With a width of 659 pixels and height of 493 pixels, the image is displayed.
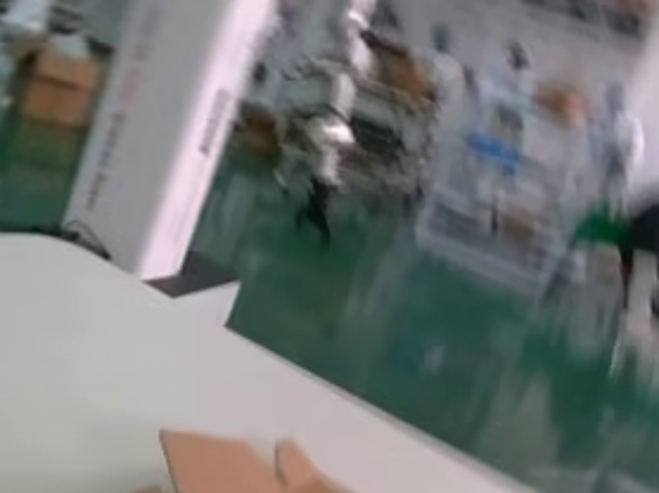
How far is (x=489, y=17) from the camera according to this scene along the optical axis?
23.423ft

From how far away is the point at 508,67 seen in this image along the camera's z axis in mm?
7046

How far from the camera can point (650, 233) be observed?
5.640m

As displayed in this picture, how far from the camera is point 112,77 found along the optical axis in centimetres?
255.2

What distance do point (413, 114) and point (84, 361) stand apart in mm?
6596

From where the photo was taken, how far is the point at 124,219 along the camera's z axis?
2533 mm

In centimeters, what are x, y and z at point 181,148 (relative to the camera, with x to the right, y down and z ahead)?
(-37.9, -25.1, 249.0)

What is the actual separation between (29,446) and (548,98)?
6679 mm

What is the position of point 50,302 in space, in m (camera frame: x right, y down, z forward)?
(-0.254, 0.053, 0.881)

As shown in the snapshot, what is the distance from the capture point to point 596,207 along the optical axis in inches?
263.65

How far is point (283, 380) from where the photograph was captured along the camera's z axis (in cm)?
89.3

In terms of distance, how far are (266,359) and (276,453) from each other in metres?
0.259

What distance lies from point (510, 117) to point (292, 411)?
21.076 ft

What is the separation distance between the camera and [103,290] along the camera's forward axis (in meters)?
0.971

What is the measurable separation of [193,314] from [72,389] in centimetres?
28.0

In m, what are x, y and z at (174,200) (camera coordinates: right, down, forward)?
(-0.407, -0.119, 2.542)

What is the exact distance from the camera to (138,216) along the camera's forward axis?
2.522m
